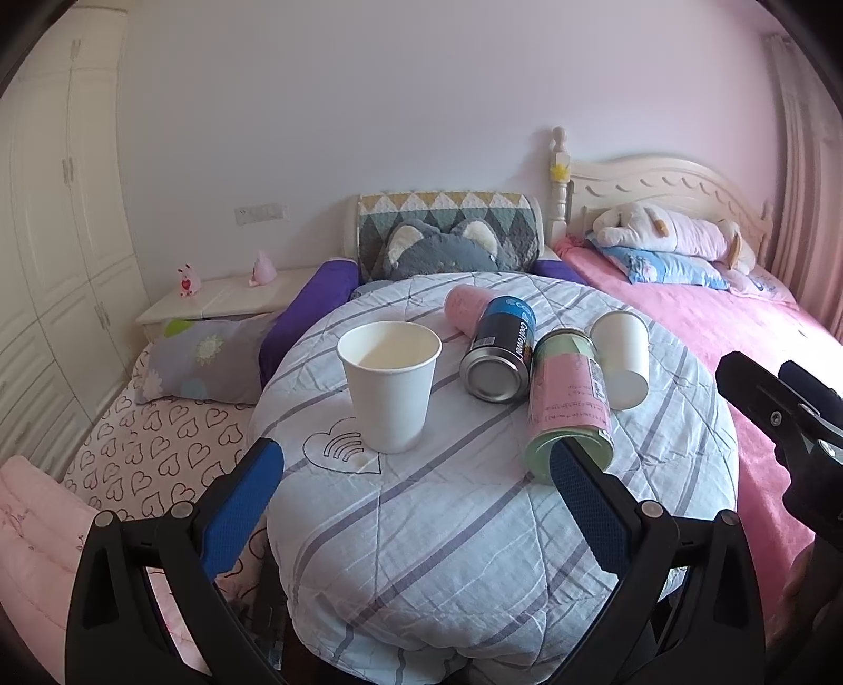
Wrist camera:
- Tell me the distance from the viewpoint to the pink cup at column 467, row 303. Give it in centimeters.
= 38.0
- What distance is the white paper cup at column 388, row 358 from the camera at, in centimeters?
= 26.4
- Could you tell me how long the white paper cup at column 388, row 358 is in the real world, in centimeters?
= 10.2
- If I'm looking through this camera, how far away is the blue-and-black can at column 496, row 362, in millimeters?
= 278
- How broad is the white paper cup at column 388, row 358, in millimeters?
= 61
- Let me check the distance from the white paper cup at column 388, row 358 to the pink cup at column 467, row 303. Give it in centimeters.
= 15.6
